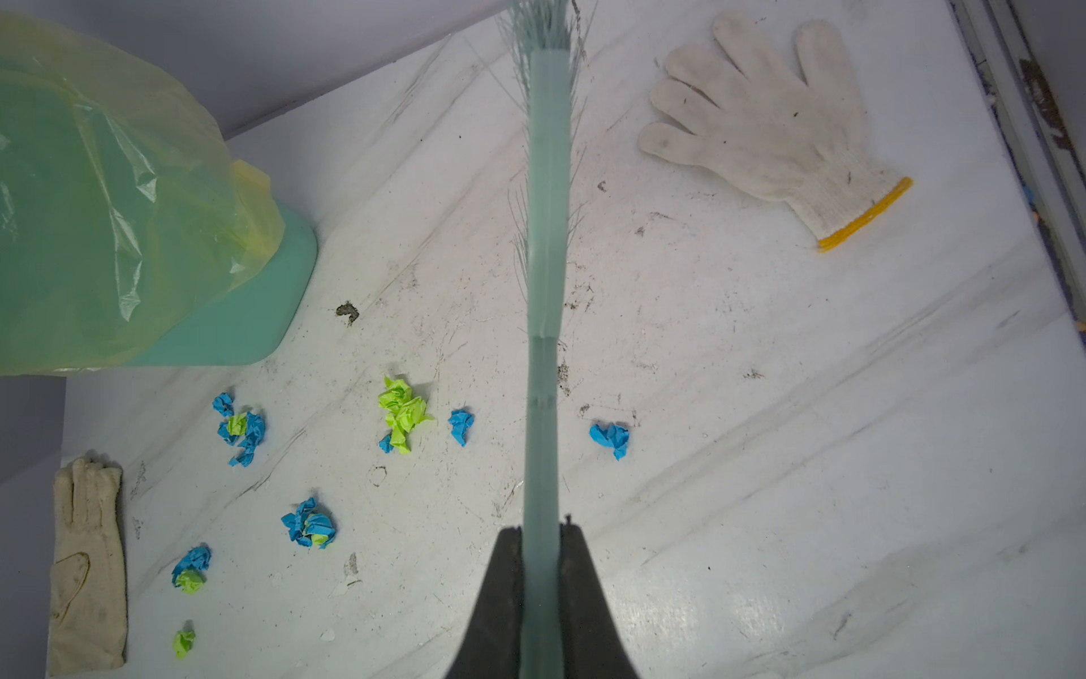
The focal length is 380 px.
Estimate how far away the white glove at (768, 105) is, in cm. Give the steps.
Actual size ≈ 21.6 cm
Edge pixels: (672, 52), (911, 184)
Size in the image = √((911 - 672)² + (184 - 52)²) = 273 px
Distance from the camera = focal length · actual size / size in the image = 380 · 21.6 / 273 = 30.1 cm
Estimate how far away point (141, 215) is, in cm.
27.4
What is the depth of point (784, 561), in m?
0.280
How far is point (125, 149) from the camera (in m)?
0.260
